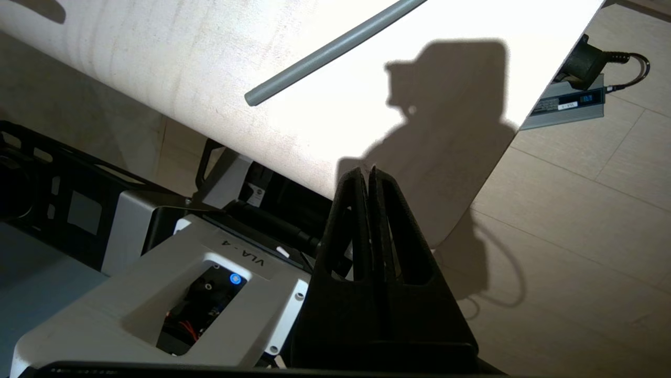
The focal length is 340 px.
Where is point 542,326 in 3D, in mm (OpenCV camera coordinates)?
(632, 422, 1040)

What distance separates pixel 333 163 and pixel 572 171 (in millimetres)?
907

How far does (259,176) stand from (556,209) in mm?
810

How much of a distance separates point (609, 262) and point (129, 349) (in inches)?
44.91

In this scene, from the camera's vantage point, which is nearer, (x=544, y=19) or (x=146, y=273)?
(x=544, y=19)

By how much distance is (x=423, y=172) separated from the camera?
22.0cm

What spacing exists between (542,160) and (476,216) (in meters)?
0.228

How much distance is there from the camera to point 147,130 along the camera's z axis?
1.176 m

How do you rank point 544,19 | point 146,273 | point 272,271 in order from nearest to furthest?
point 544,19, point 146,273, point 272,271

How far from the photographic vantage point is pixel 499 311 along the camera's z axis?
1.062 m

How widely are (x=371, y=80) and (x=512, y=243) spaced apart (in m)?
0.949

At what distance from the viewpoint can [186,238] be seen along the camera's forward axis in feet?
1.350

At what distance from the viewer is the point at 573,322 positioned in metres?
1.011

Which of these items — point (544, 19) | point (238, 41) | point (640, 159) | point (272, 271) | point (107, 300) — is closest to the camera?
point (544, 19)

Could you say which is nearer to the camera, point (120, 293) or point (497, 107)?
point (497, 107)

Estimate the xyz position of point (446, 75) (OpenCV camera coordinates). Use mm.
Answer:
(64, -67, 199)

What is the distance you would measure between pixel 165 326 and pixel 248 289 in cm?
17.7

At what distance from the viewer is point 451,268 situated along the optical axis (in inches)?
41.83

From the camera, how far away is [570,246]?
94.8 cm

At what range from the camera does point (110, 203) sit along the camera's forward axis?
458 millimetres

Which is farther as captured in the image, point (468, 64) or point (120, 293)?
point (120, 293)

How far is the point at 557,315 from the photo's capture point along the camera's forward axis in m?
1.017

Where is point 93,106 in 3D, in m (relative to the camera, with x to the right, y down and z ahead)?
(-0.873, -0.296, 1.197)
